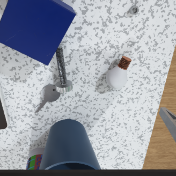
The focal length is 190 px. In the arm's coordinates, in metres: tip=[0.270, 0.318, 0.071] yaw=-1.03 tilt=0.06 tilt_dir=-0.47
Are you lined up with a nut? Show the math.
Nut: pixel (136, 9)
Where the gripper would land: (63, 38)
Error right in the image ≈ 0.089 m
Error up in the image ≈ 0.035 m
Image right, in the arm's axes = (cos(yaw), sin(yaw)) = (cos(-1.03), sin(-1.03)) = (0.515, -0.857)
Image up, in the arm's axes = (-sin(yaw), cos(yaw)) = (0.857, 0.515)
Move = error right × image right + error up × image up = 0.089 × (0.515, -0.857) + 0.035 × (0.857, 0.515) = (0.076, -0.058) m
Target = tip + move = (0.270, 0.318) + (0.076, -0.058) = (0.346, 0.260) m
Distance to move = √(0.076² + (-0.058)²) = 0.096 m
Lined up (within 0.02 m)? 0.096 ≥ 0.02, so no
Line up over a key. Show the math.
Key: pixel (48, 96)
Where the gripper would land: (63, 38)
Error right in the image ≈ -0.025 m
Error up in the image ≈ -0.084 m
Image right, in the arm's axes = (cos(yaw), sin(yaw)) = (cos(-1.03), sin(-1.03)) = (0.515, -0.857)
Image up, in the arm's axes = (-sin(yaw), cos(yaw)) = (0.857, 0.515)
Move = error right × image right + error up × image up = -0.025 × (0.515, -0.857) + (-0.084) × (0.857, 0.515) = (-0.085, -0.022) m
Target = tip + move = (0.270, 0.318) + (-0.085, -0.022) = (0.185, 0.296) m
Distance to move = √((-0.085)² + (-0.022)²) = 0.088 m
Lined up to begin with (within 0.02 m)? 0.088 ≥ 0.02, so no
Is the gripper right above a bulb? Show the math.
Bulb: pixel (118, 74)
Where the gripper would land: (63, 38)
Error right in the image ≈ 0.070 m
Error up in the image ≈ -0.041 m
Image right, in the arm's axes = (cos(yaw), sin(yaw)) = (cos(-1.03), sin(-1.03)) = (0.515, -0.857)
Image up, in the arm's axes = (-sin(yaw), cos(yaw)) = (0.857, 0.515)
Move = error right × image right + error up × image up = 0.070 × (0.515, -0.857) + (-0.041) × (0.857, 0.515) = (0.001, -0.081) m
Target = tip + move = (0.270, 0.318) + (0.001, -0.081) = (0.271, 0.237) m
Distance to move = √(0.001² + (-0.081)²) = 0.081 m
Lined up (within 0.02 m)? 0.081 ≥ 0.02, so no
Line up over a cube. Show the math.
Cube: pixel (34, 22)
Where the gripper would land: (63, 38)
Error right in the image ≈ -0.029 m
Error up in the image ≈ 0.031 m
Image right, in the arm's axes = (cos(yaw), sin(yaw)) = (cos(-1.03), sin(-1.03)) = (0.515, -0.857)
Image up, in the arm's axes = (-sin(yaw), cos(yaw)) = (0.857, 0.515)
Move = error right × image right + error up × image up = -0.029 × (0.515, -0.857) + 0.031 × (0.857, 0.515) = (0.012, 0.041) m
Target = tip + move = (0.270, 0.318) + (0.012, 0.041) = (0.282, 0.359) m
Distance to move = √(0.012² + 0.041²) = 0.043 m
Lined up to begin with (within 0.02 m)? 0.043 ≥ 0.02, so no
